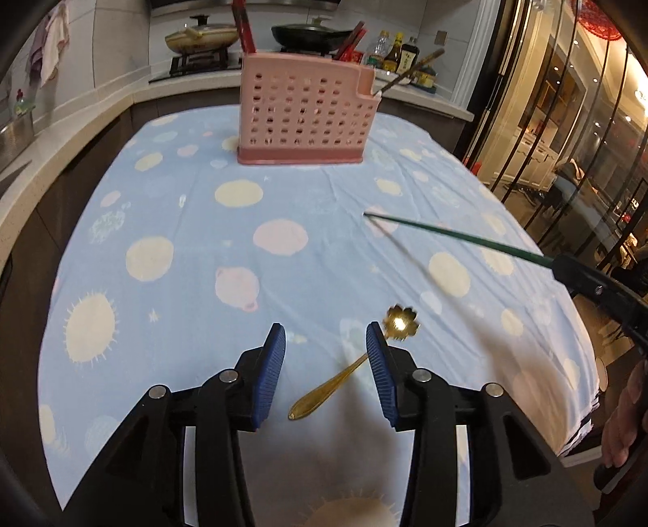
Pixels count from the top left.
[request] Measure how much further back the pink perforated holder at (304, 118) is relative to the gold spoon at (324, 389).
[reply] approx. 12.3 cm
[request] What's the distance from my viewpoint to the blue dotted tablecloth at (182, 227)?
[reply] approx. 20.8 cm
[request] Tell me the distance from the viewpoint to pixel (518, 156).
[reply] approx. 219.3 cm
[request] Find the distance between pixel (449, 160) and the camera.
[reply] approx. 45.6 cm
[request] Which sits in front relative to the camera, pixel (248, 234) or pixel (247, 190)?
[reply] pixel (248, 234)
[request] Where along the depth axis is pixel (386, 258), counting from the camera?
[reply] approx. 22.9 cm
